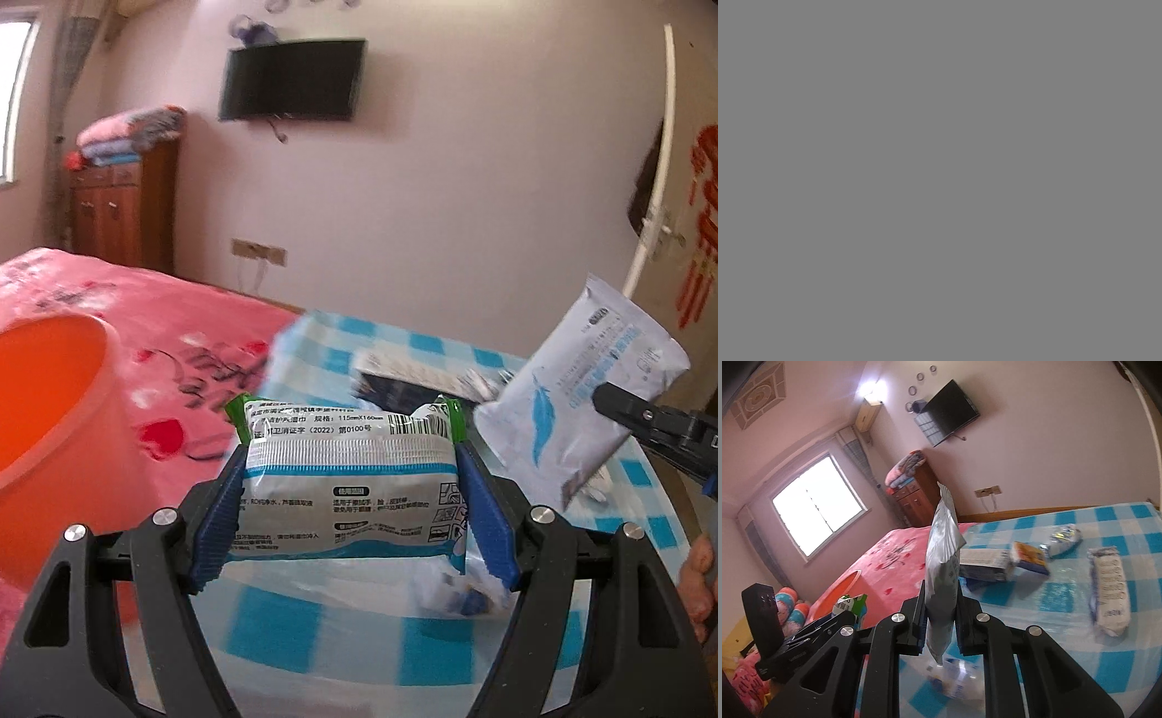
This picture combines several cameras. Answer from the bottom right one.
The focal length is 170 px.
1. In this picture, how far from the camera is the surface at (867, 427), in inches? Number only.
85.8
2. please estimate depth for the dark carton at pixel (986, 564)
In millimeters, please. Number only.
269
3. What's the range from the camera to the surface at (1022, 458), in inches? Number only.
46.6
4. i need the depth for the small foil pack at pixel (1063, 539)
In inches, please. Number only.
10.3
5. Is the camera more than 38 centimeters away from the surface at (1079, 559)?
no
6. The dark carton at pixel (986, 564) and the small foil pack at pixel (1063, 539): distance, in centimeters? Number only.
16.1
